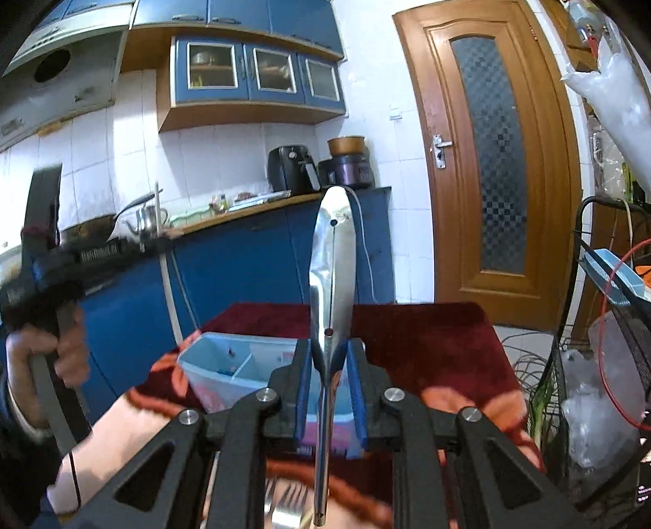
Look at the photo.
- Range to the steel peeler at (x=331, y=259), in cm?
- Approx. 13.4cm.
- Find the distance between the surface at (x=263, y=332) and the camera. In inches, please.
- Approx. 17.9in.
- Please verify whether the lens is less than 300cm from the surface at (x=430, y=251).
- Yes.
